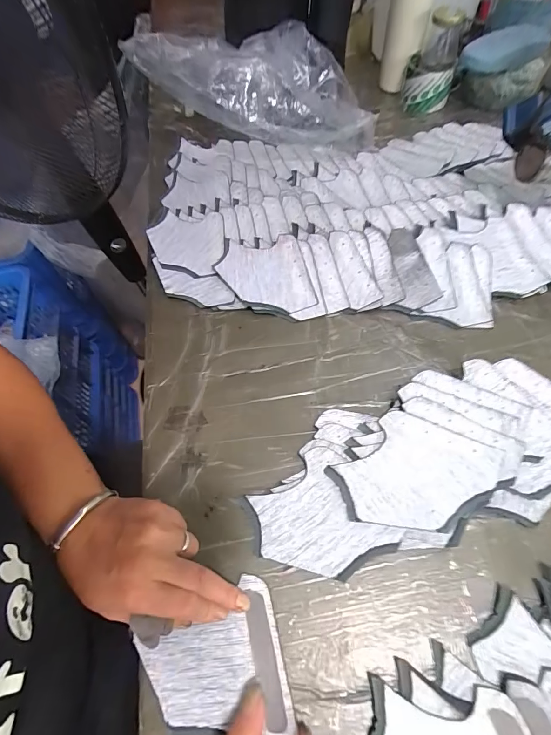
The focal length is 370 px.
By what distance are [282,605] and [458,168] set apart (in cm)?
61.5

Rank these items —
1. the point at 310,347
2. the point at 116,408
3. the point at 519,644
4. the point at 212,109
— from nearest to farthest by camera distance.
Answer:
the point at 519,644 < the point at 310,347 < the point at 212,109 < the point at 116,408

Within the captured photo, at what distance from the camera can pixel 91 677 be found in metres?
0.294

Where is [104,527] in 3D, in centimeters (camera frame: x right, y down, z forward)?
(-13.2, 12.3, 28.6)

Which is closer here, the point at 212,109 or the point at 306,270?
the point at 306,270

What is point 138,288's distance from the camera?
0.933 metres

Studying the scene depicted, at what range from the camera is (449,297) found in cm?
43.1

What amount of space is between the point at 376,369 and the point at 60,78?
1.746 ft

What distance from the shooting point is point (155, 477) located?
0.352 metres

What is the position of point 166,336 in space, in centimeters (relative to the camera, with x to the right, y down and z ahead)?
(-12.7, -3.6, 43.5)

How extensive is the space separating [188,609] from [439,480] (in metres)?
0.221

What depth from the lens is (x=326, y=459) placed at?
341 mm

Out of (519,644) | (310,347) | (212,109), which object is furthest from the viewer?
(212,109)

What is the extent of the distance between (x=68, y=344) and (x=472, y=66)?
950 millimetres

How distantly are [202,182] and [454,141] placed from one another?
40.5 centimetres

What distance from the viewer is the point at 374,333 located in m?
0.425

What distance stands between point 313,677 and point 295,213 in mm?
493

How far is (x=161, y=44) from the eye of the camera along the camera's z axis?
513 mm

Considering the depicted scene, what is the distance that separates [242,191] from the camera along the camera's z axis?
52.3cm

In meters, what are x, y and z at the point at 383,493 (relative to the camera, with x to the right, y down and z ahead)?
(0.092, 0.107, 0.316)

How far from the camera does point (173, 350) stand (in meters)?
0.427

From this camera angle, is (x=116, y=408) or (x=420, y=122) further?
(x=116, y=408)
